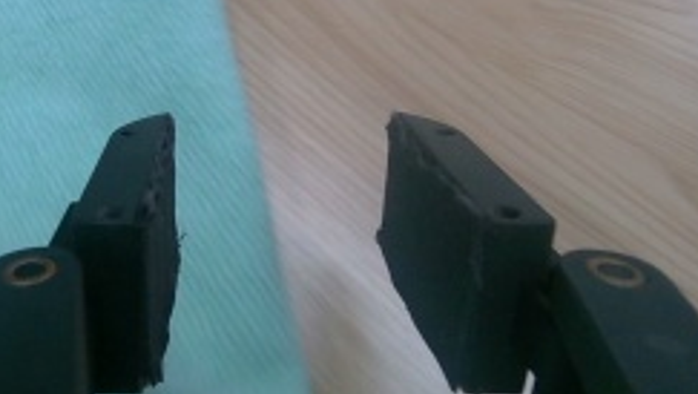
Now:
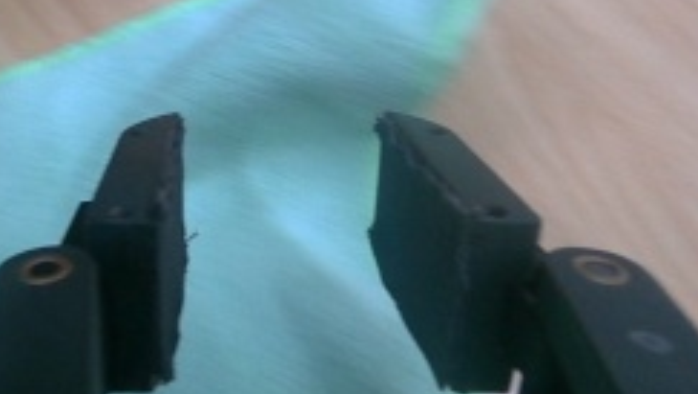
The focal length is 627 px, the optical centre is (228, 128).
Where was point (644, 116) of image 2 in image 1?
out of view
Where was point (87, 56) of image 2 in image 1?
out of view
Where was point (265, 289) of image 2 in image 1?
out of view
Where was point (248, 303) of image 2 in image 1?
out of view
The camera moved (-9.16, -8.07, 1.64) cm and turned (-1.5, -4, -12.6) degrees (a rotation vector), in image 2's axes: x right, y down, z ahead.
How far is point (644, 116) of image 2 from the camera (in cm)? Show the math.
Match in image 1: out of view, so can't triangulate
Depth ≈ 18.5 cm
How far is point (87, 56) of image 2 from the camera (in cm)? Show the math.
Match in image 1: out of view, so can't triangulate
Depth ≈ 20.0 cm
